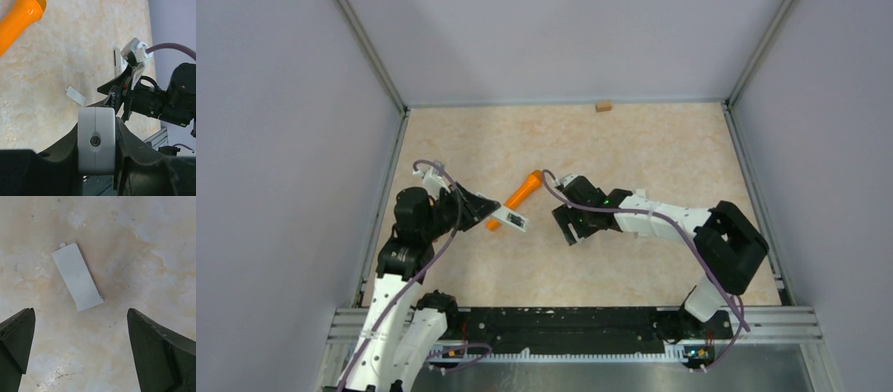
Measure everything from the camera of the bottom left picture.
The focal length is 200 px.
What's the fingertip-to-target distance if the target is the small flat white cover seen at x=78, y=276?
1.6 in from the fingertips.

